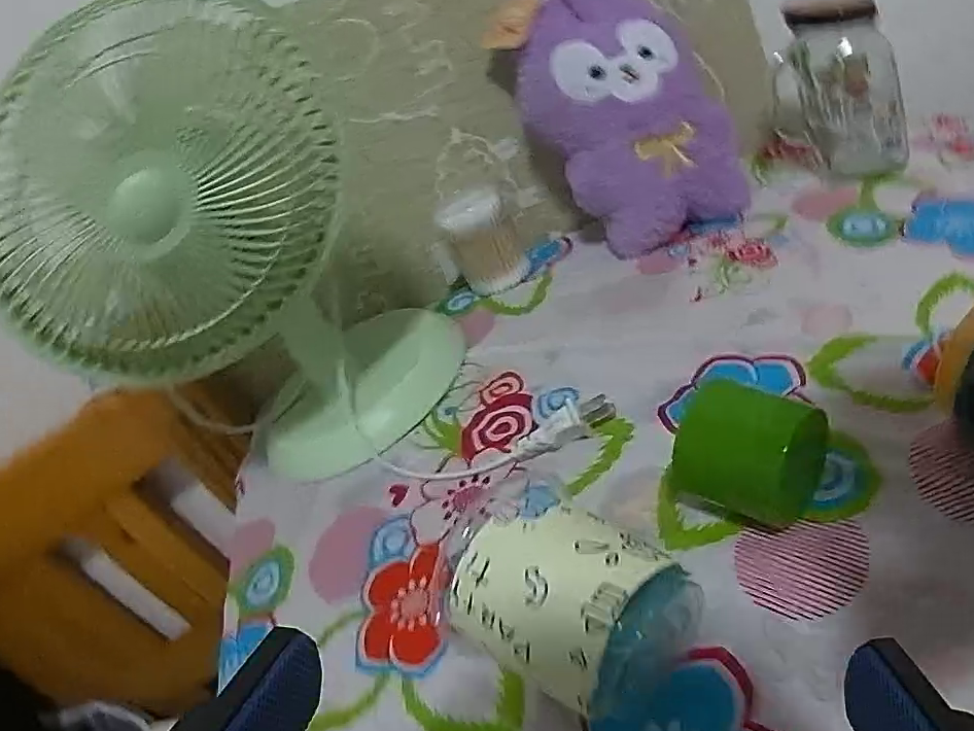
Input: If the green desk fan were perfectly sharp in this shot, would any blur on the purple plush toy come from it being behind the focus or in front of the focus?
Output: behind the focus
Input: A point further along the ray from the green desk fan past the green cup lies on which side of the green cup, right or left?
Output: right
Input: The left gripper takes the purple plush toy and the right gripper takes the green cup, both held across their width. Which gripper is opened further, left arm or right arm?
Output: left arm
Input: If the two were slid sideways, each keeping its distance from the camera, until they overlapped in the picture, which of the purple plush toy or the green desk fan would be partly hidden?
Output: the purple plush toy
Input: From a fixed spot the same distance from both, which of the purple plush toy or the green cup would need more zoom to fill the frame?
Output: the green cup
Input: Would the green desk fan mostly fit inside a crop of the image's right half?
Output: no
